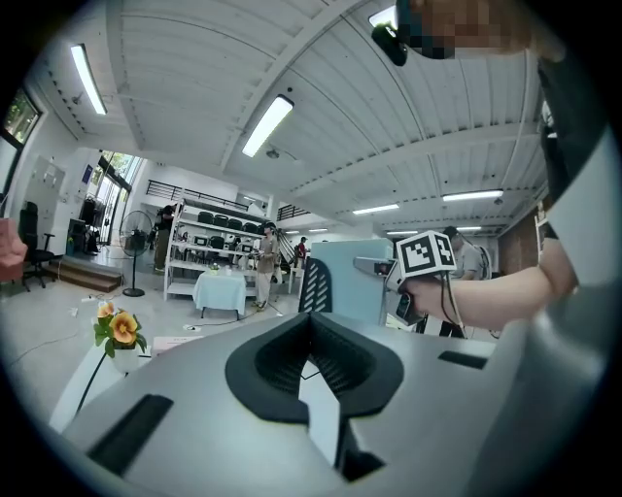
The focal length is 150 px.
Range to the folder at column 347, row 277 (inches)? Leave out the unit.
14
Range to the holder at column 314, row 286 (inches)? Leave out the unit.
16
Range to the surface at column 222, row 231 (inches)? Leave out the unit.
108
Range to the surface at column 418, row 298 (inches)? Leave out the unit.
8
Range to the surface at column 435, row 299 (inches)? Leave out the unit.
7
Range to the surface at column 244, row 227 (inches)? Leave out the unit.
114
